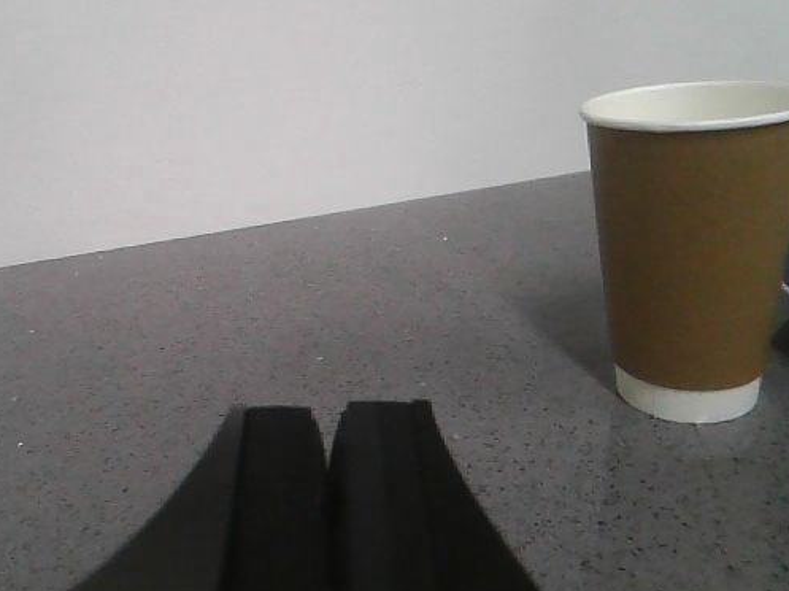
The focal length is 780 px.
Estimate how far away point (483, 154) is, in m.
0.71
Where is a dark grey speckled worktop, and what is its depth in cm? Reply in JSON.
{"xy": [76, 356], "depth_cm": 46.0}
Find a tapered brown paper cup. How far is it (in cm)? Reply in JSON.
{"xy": [697, 253], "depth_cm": 30.1}
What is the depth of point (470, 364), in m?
0.40
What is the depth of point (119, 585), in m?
0.07
